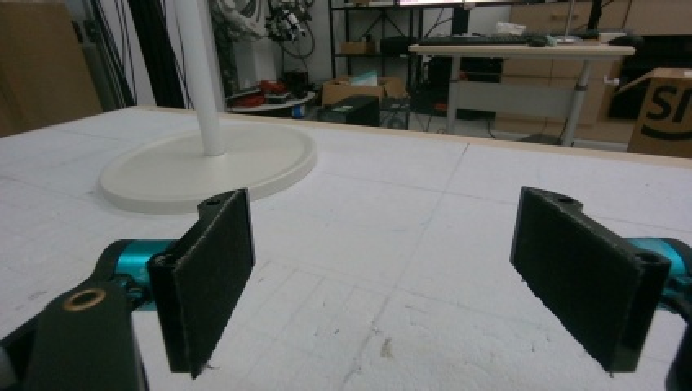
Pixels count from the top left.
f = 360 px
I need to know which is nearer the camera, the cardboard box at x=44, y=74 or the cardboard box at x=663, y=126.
cardboard box at x=663, y=126
